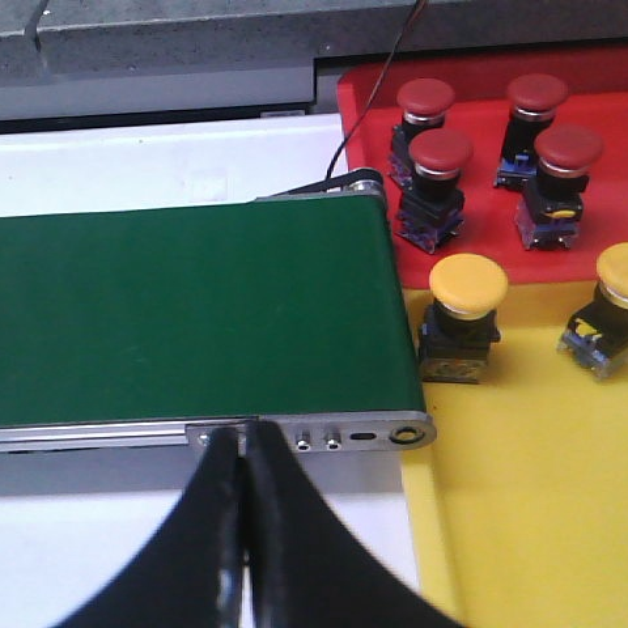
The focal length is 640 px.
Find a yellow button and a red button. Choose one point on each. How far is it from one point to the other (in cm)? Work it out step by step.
Yellow button: at (469, 281), depth: about 32.3 cm
Red button: at (424, 97), depth: about 43.2 cm
Offset across the image: about 12.6 cm
Depth offset = 43.2 - 32.3 = 10.9 cm
Straight-line distance = sqrt(offset across the image^2 + depth offset^2) = sqrt(12.6^2 + 10.9^2) = 16.7 cm
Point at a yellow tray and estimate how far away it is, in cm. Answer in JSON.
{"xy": [535, 493], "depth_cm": 32.6}
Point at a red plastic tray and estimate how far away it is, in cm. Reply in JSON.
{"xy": [626, 77], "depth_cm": 53.0}
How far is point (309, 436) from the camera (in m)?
0.296
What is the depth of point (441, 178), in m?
0.396
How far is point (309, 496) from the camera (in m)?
0.086
